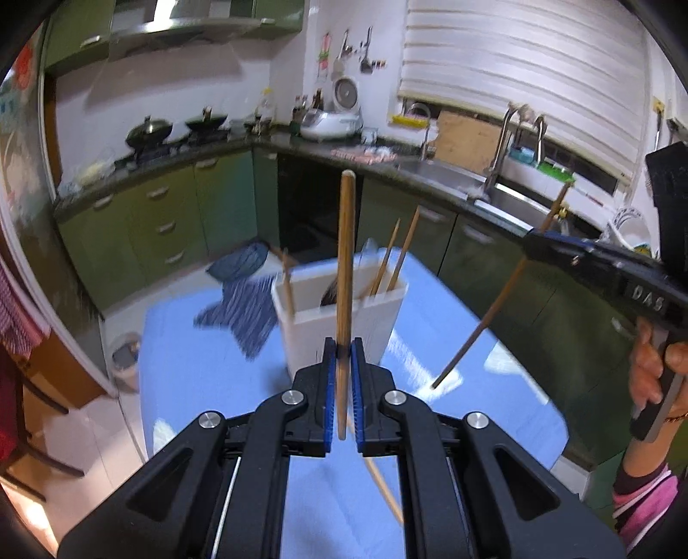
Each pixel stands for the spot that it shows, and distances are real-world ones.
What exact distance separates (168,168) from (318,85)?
3.875 feet

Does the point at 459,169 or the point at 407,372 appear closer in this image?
the point at 407,372

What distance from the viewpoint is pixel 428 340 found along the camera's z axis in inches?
17.04

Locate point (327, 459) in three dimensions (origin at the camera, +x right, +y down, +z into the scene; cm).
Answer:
(-1.8, 21.9, 27.4)

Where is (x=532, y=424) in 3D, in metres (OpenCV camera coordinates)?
(0.306, 0.229, 0.296)

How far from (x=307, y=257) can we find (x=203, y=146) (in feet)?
3.124

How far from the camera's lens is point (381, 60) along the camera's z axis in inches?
45.31

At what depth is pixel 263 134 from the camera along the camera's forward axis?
1.551 meters

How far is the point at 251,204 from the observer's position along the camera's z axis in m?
1.680

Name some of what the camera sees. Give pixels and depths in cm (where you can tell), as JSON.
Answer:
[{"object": "white utensil holder", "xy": [387, 316], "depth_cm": 29.9}, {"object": "blue tablecloth", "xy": [194, 366], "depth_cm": 35.5}, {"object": "chopstick", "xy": [345, 267]}]

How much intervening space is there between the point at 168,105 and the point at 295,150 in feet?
3.737

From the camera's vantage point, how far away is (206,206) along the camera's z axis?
1423 mm

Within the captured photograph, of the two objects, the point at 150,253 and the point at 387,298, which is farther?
the point at 150,253

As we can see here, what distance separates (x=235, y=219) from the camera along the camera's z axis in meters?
1.653

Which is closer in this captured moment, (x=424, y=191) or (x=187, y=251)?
(x=424, y=191)

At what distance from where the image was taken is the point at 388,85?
1219 mm

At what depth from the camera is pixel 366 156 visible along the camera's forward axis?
106.9 centimetres

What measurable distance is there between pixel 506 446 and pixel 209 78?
224.2cm
